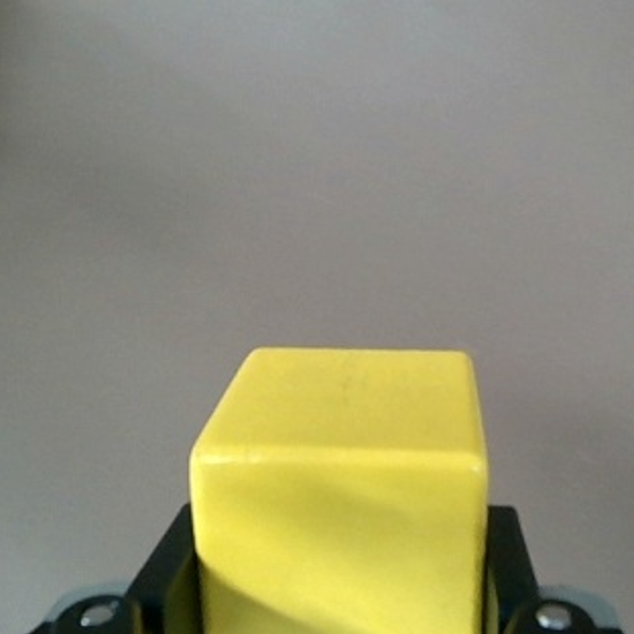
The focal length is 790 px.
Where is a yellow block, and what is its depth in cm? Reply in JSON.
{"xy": [340, 462], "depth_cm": 13.2}
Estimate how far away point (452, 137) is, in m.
0.474
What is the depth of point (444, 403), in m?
0.154
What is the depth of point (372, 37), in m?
0.474
